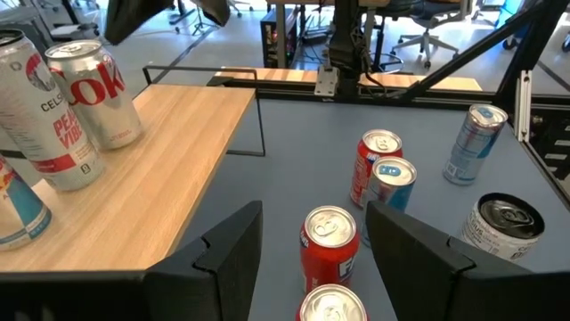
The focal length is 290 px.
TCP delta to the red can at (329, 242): 3.2 cm to the right, 12.4 cm down, 15.6 cm forward
